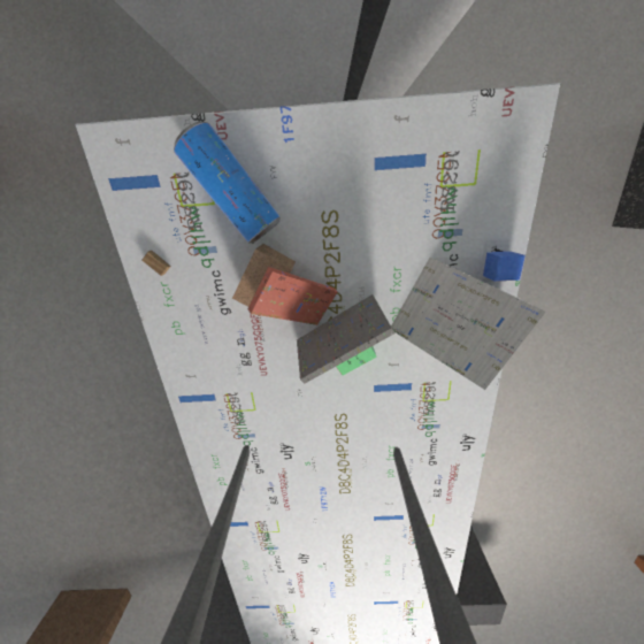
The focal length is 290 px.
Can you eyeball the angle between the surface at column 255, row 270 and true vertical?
About 90 deg
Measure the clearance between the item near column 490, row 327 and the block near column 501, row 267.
About 6mm
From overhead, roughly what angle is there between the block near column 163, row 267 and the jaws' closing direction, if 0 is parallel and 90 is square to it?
About 44 deg
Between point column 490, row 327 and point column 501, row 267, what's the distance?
About 82mm
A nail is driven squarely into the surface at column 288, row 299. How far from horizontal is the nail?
About 52 deg
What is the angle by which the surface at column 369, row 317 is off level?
About 76 deg
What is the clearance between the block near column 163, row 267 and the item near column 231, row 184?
About 121mm
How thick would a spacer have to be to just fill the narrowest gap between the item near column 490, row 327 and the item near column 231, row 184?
About 213mm
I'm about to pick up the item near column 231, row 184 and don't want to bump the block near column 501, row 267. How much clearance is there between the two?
About 291mm
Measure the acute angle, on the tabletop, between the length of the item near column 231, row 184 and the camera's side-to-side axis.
About 53 deg
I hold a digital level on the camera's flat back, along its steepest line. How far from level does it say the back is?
About 23 deg
